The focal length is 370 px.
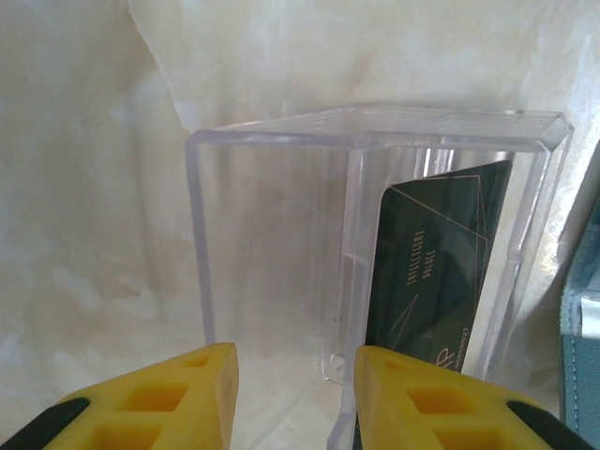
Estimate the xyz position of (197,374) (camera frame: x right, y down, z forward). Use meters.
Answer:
(-0.019, 0.029, 0.073)

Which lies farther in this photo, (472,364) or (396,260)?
(472,364)

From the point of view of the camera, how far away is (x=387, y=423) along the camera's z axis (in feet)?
0.21

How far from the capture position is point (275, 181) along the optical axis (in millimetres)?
133

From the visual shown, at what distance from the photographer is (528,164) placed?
0.12 meters

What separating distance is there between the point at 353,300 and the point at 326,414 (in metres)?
0.07

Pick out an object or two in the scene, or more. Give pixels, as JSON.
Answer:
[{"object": "clear plastic tray", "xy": [202, 244]}]

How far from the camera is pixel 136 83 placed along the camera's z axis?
0.13 metres

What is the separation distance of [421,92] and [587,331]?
0.10 metres

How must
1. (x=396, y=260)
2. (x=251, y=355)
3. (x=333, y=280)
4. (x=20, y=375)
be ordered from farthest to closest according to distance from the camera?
(x=20, y=375), (x=251, y=355), (x=333, y=280), (x=396, y=260)

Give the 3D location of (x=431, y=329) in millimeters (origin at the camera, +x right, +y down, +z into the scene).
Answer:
(41, 30, 108)

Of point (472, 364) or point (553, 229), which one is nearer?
point (553, 229)

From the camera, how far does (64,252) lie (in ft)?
0.52

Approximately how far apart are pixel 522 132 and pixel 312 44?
0.07m

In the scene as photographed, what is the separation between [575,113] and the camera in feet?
0.36

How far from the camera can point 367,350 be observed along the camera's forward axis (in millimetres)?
85

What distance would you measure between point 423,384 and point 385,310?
27 millimetres

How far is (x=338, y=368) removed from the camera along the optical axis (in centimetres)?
16.2
